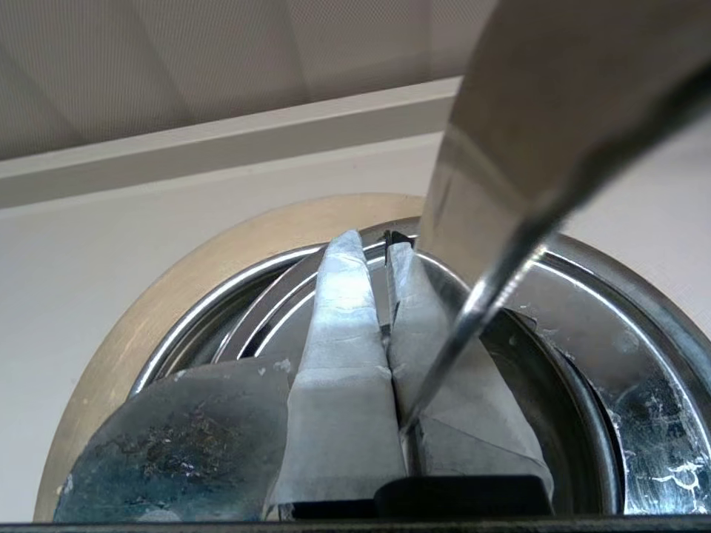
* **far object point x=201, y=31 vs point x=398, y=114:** point x=398, y=114
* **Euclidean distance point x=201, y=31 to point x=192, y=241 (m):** 0.114
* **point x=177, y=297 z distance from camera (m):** 0.261
